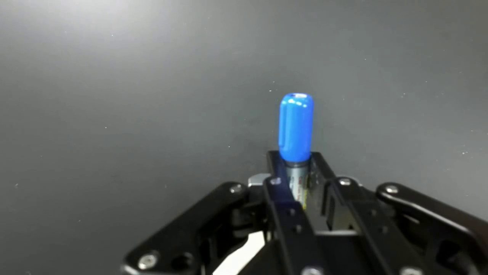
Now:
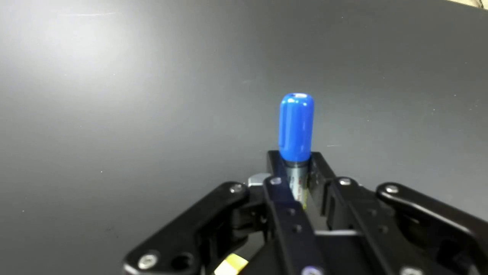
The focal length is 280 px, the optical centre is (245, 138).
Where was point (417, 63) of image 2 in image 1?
[396, 48]
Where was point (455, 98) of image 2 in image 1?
[423, 84]
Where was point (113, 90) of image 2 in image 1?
[112, 51]
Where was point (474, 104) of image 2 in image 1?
[439, 91]
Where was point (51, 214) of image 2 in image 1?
[64, 159]
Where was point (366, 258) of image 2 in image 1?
on the gripper
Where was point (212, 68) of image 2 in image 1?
[205, 37]
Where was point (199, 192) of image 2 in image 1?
[190, 150]
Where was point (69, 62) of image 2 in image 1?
[68, 18]
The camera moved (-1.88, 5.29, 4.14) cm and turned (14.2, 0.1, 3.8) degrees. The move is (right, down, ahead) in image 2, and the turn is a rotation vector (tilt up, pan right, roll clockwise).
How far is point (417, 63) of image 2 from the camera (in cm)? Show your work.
Same point in image 1: (396, 48)
Lens distortion: small
Without the rotation = (396, 48) rotated by (-14.2, -0.1, -3.8) degrees = (384, 111)
Disparity in y = 111 − 63 = 48 px
Pixels from centre = 111 − 138 = -27 px
Depth = (focal length × move down − pixels from centre × move ahead) / disparity = (280 × 5.29 − (-27) × 4.14) / 48 = (1481.2 − (-111.78)) / 48 = 1592.98 / 48 = 33.2 cm
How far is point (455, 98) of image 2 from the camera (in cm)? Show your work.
Same point in image 1: (423, 84)
Lens distortion: small
Without the rotation = (423, 84) rotated by (-14.2, -0.1, -3.8) degrees = (417, 143)
Disparity in y = 143 − 98 = 45 px
Pixels from centre = 143 − 138 = 5 px
Depth = (focal length × move down − pixels from centre × move ahead) / disparity = (280 × 5.29 − 5 × 4.14) / 45 = (1481.2 − 20.7) / 45 = 1460.5 / 45 = 32.5 cm
